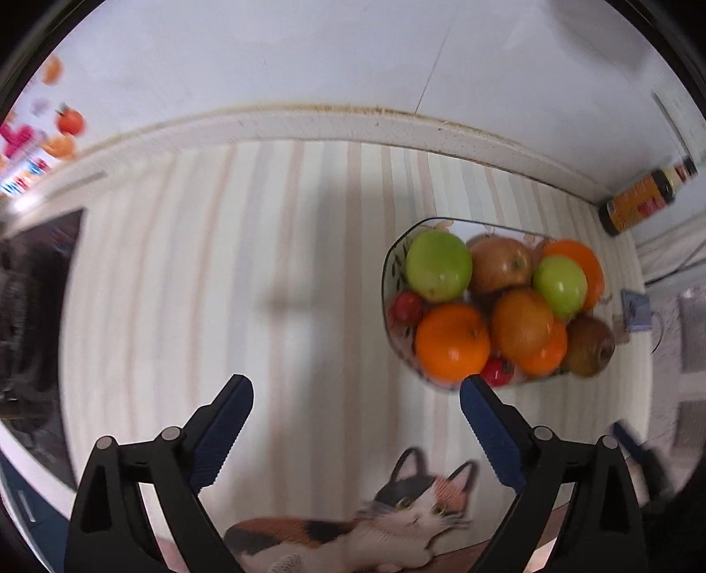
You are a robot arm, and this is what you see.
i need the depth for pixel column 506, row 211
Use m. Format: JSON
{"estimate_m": 0.287}
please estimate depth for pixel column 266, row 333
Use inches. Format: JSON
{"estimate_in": 8.8}
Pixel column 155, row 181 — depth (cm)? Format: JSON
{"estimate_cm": 23.9}
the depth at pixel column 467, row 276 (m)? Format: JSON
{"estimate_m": 0.199}
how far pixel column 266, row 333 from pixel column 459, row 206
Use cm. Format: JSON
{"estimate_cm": 24.2}
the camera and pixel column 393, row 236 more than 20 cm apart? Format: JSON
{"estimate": true}
